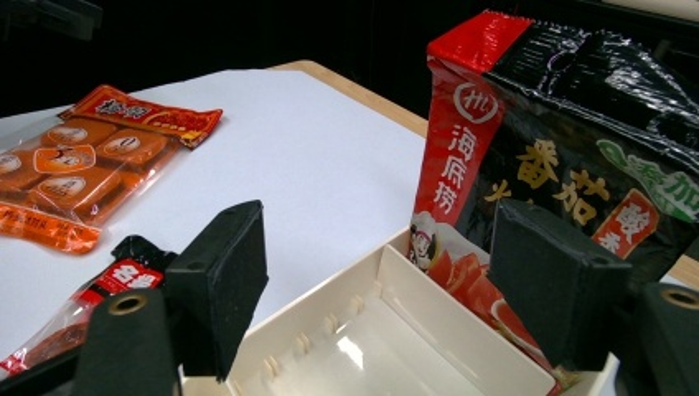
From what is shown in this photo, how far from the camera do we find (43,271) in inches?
11.42

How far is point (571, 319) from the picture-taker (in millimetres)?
70

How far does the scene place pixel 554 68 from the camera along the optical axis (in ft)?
0.464

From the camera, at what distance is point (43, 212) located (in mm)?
315

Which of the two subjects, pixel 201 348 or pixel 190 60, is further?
pixel 190 60

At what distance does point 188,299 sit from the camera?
6.6cm

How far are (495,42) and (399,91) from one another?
5.310ft

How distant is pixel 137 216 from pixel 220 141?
5.81 inches

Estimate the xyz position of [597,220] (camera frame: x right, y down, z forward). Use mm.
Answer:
(102, 9, 146)

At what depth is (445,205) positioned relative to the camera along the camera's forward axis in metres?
0.233

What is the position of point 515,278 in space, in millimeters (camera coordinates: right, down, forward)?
(41, 20, 87)

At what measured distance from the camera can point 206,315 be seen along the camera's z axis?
67mm

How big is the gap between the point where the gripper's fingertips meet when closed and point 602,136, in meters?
0.086

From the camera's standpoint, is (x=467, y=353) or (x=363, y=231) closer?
(x=467, y=353)

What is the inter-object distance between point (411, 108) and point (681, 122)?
1.717 m

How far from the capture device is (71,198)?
0.324 meters

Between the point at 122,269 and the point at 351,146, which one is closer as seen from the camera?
the point at 122,269

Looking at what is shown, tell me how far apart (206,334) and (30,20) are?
1.459 ft

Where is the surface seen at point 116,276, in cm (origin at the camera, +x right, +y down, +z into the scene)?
(-18.2, 6.1, 27.8)

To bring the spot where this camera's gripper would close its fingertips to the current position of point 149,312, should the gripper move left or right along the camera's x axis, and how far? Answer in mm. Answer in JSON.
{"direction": "left", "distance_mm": 42}

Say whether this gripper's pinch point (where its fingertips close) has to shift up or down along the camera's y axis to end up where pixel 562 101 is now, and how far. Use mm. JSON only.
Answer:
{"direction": "up", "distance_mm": 43}

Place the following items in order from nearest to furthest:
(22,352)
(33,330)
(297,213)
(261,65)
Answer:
(22,352) < (33,330) < (297,213) < (261,65)

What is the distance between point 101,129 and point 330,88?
33.0cm

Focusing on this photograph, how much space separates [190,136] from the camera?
438 millimetres

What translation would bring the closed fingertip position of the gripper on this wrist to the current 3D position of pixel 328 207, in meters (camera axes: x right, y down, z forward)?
(-0.029, 0.003, 0.259)

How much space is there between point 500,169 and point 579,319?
0.131 m

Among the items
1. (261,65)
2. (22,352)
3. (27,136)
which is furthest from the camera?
(261,65)
